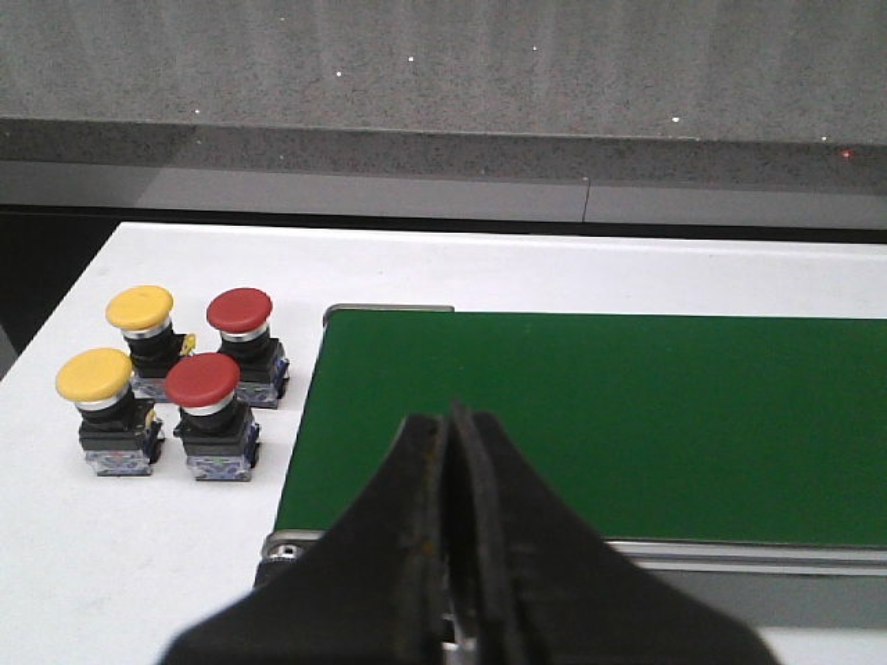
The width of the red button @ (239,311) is 4cm.
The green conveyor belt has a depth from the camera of 34cm.
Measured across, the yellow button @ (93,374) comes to 4cm.
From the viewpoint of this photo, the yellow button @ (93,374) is 36cm away.
